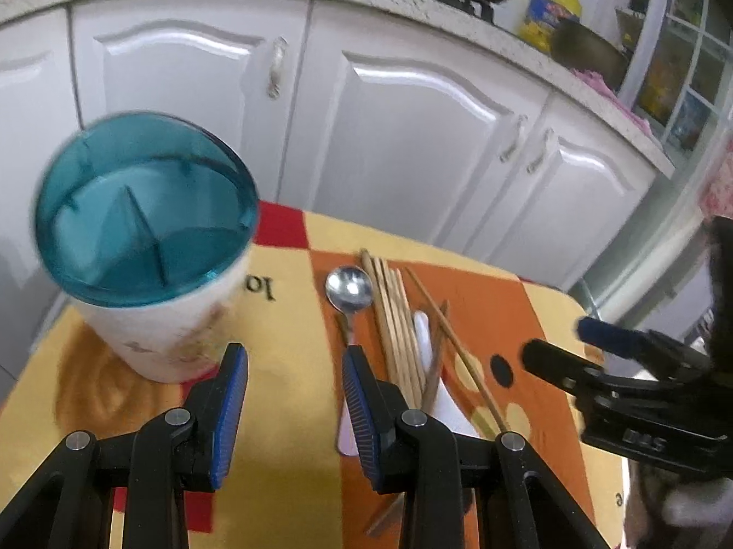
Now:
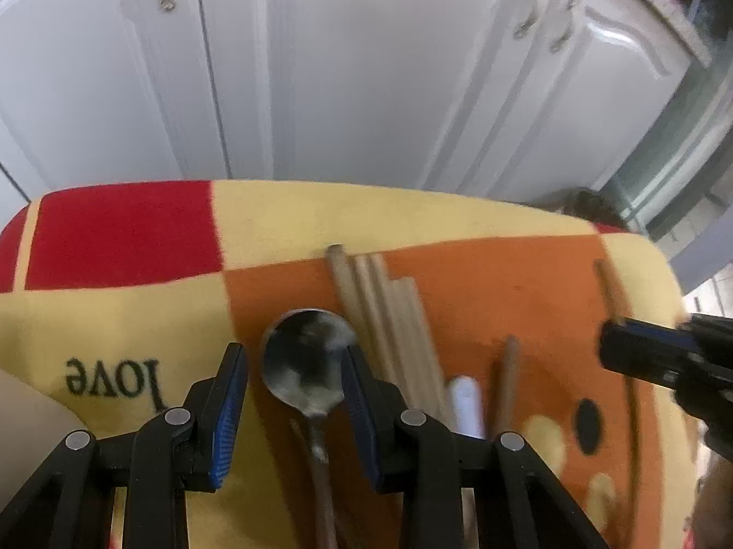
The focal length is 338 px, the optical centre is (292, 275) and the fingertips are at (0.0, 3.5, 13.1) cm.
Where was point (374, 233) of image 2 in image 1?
[382, 250]
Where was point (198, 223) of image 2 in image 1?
[294, 226]
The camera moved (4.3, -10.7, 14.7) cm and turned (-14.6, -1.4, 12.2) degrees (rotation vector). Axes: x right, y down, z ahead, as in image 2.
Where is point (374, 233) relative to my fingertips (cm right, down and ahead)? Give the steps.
Match in image 1: (382, 250)
Lens distortion: small
Corrected for the turn = (382, 250) rotated by (14.6, 1.4, -12.2) degrees = (379, 139)
Shift in y = 139 − 233 = -94 px
Pixels from centre = 139 − 275 = -136 px
Depth = (focal length × move down − pixels from centre × move ahead) / shift = (338 × (-10.7) − (-136) × 14.7) / (-94) = (-3616.6 − (-1999.2)) / (-94) = -1617.4 / (-94) = 17.2 cm
Right of the camera = (x − centre x) × depth / focal length = (374 − 292) × 17.2 / 338 = 4.2 cm
Down from the camera = (y − centre y) × depth / focal length = (233 − 275) × 17.2 / 338 = -2.1 cm
From the fingertips = (right, down, depth) − fingertips = (4.2, -2.1, 17.2) − (0.0, 3.5, 13.1) = (4.2, -5.6, 4.1) cm
Between the fingers? no
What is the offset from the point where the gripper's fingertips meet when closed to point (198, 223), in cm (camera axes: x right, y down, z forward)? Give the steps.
Match in image 1: (294, 226)
Lens distortion: small
Corrected for the turn = (294, 226) rotated by (14.6, 1.4, -12.2) degrees = (282, 133)
Shift in y = 133 − 223 = -90 px
Pixels from centre = 133 − 275 = -142 px
Depth = (focal length × move down − pixels from centre × move ahead) / shift = (338 × (-10.7) − (-142) × 14.7) / (-90) = (-3616.6 − (-2087.4)) / (-90) = -1529.2 / (-90) = 17.0 cm
Right of the camera ≈ -4.9 cm
Down from the camera ≈ -2.7 cm
From the fingertips = (right, down, depth) − fingertips = (-4.9, -2.7, 17.0) − (0.0, 3.5, 13.1) = (-4.9, -6.2, 3.9) cm
Between the fingers? no
